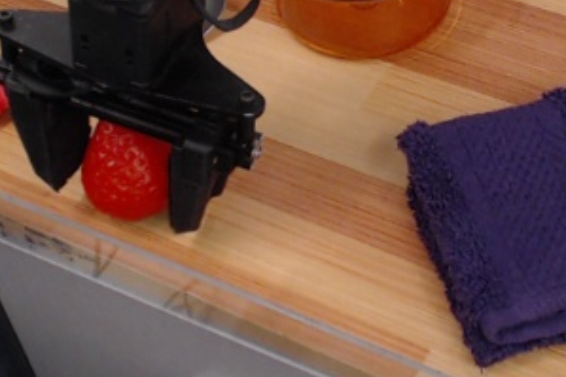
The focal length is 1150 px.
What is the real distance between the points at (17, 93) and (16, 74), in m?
0.007
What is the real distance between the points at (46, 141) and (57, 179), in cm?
2.5
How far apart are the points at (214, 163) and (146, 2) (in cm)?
7.0
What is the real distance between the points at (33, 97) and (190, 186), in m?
0.06
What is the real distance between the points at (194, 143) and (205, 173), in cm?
1.2
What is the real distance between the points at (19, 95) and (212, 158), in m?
0.07
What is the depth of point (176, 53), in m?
0.40
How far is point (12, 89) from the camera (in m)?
0.40
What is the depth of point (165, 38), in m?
0.39
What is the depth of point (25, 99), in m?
0.40
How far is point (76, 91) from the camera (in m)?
0.41
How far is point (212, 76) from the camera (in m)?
0.40
